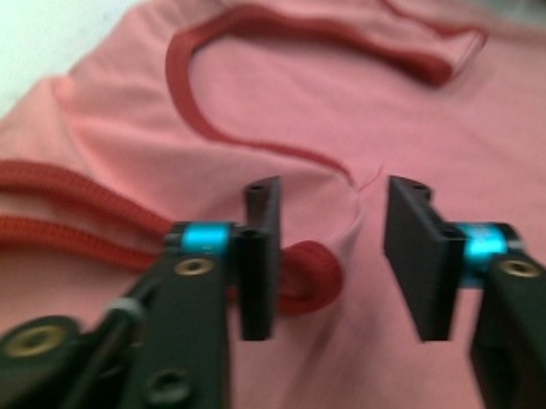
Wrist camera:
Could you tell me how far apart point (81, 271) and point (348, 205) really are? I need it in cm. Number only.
9.0
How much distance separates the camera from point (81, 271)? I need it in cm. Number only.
10.2
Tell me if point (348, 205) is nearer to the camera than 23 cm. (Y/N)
Y.
